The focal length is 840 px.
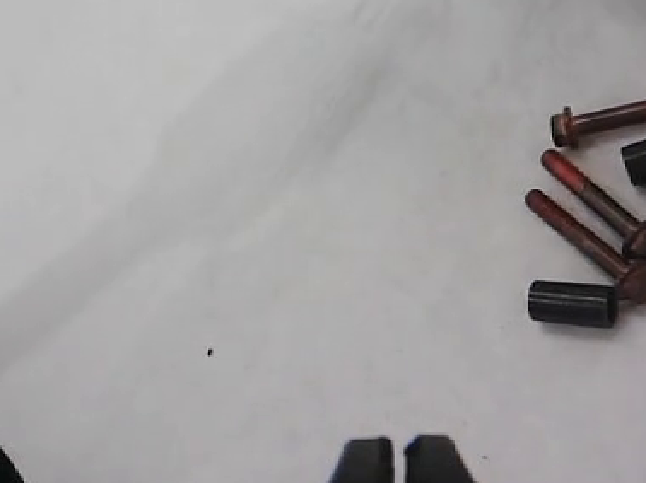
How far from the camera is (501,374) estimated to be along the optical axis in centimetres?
35.6

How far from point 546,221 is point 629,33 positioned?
0.331ft

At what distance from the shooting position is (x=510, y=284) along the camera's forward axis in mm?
370

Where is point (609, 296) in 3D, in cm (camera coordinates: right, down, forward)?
(11.6, 2.2, 33.4)

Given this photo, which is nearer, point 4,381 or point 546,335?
point 546,335

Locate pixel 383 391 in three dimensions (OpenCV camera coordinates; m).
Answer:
(0.028, 0.068, 0.382)

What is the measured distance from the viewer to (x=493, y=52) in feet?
1.387

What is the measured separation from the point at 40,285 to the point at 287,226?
17.7 cm

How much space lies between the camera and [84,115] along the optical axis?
0.575 meters

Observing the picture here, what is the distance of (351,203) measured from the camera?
43.3 centimetres

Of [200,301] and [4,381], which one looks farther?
[4,381]

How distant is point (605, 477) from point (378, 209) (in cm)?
17.0

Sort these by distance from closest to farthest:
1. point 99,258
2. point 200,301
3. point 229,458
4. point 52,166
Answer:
point 229,458
point 200,301
point 99,258
point 52,166

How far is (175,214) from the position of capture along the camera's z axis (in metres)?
0.495

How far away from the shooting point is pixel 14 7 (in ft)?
2.207

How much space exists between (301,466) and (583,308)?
148 millimetres

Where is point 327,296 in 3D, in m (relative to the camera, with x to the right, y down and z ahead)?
(0.002, 0.027, 0.418)

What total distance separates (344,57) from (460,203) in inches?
4.96

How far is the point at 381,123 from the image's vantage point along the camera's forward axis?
44.2 centimetres

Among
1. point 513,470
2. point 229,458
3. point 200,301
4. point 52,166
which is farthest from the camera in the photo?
point 52,166

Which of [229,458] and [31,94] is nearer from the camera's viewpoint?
[229,458]

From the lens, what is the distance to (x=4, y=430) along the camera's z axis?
0.498 metres

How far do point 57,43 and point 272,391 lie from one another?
34.3 centimetres
